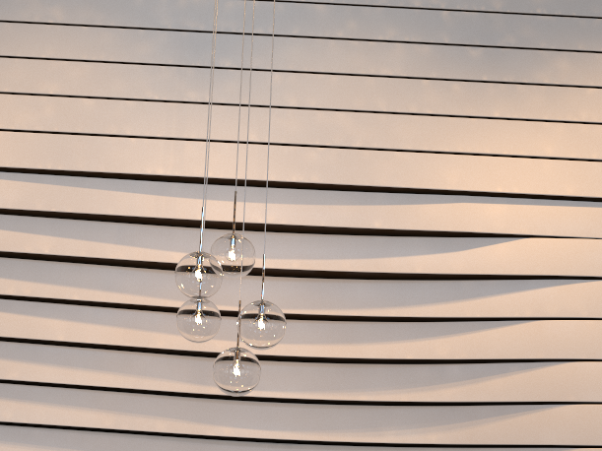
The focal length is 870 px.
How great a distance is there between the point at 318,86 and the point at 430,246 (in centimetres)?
88

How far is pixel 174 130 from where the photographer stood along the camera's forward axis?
3.87 meters

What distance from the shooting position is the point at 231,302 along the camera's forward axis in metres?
3.89

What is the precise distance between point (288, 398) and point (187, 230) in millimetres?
891

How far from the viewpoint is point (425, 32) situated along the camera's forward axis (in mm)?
4145

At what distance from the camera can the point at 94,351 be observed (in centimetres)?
383

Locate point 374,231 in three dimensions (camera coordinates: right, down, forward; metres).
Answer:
(0.33, 0.03, 3.93)

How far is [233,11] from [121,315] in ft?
4.91

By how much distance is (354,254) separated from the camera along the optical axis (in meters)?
3.90

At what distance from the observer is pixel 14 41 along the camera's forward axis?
12.9 ft

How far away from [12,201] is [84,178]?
328 mm

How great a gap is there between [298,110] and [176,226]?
0.75 meters

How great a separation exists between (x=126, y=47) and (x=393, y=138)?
128 centimetres

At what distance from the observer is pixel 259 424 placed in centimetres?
397

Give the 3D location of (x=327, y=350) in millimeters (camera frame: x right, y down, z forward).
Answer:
(120, 564, 3921)

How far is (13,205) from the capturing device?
3.73 m

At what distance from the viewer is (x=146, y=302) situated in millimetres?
3825

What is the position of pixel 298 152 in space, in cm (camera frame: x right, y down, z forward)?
(-2, -32, 390)
